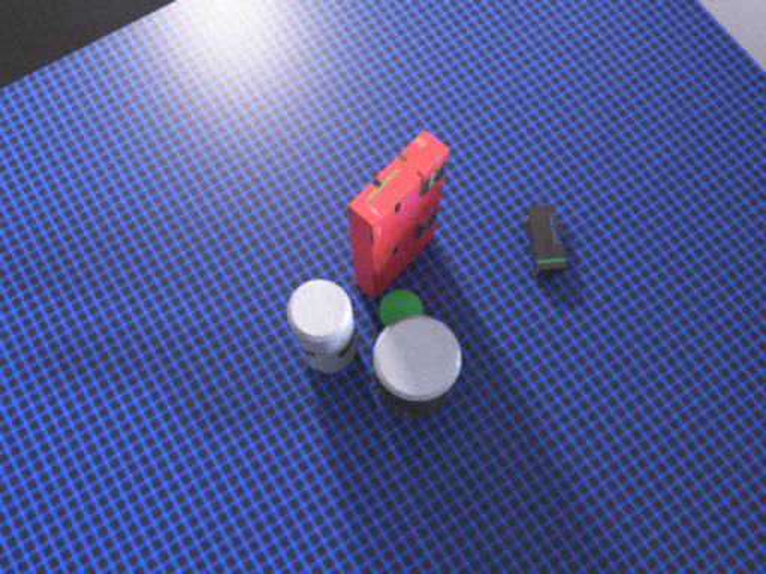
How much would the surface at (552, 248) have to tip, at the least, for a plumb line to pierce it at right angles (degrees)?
0

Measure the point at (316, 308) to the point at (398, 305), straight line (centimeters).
11.9

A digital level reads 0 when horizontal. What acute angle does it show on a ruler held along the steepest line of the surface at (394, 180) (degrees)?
0

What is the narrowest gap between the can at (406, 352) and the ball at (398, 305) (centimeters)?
0.8

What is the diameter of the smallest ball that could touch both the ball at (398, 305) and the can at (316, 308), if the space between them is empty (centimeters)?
2.9

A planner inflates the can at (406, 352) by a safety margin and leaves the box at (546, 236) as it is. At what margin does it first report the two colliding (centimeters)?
12.9

